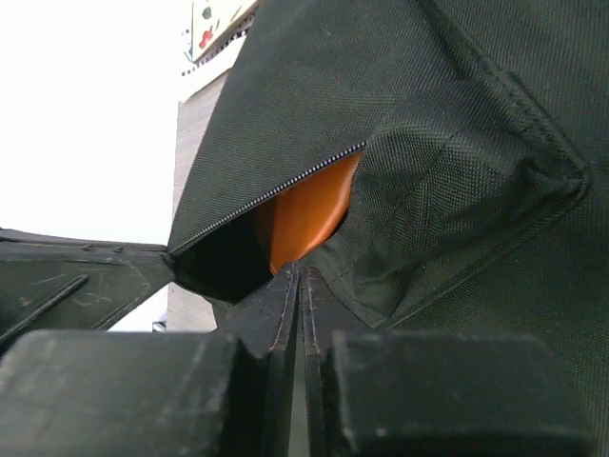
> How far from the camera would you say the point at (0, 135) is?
About 23.3 inches.
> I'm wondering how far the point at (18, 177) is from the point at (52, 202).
Approximately 2.4 inches.
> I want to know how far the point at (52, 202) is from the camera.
Estimated at 25.1 inches.
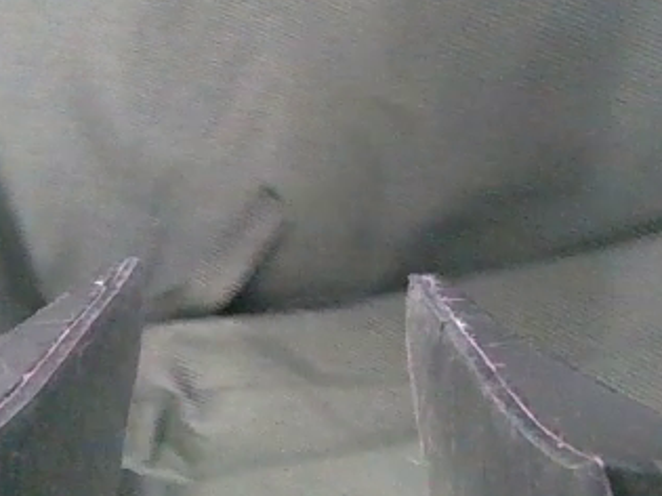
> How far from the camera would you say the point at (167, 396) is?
About 9.3 inches.
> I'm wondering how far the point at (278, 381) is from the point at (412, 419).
Approximately 1.5 inches.
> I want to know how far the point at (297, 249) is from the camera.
Estimated at 8.3 inches.
